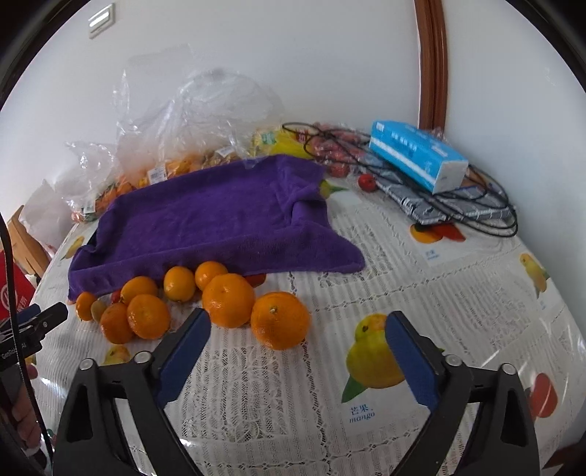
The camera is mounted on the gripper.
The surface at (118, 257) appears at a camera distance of 0.250 metres.
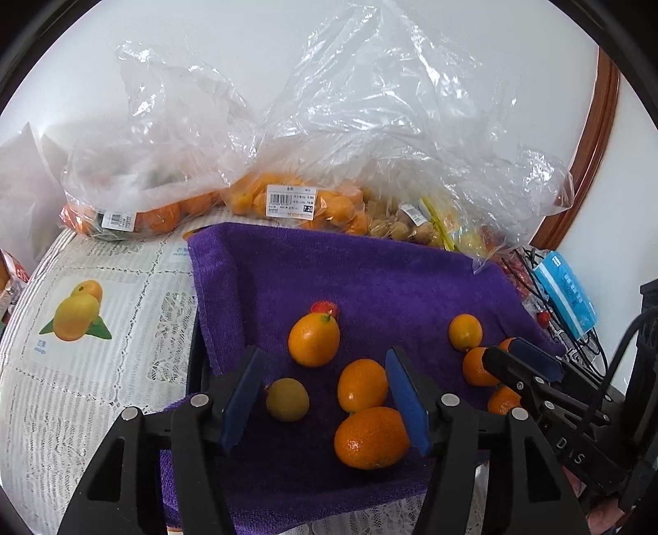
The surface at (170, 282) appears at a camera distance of 0.187 metres.
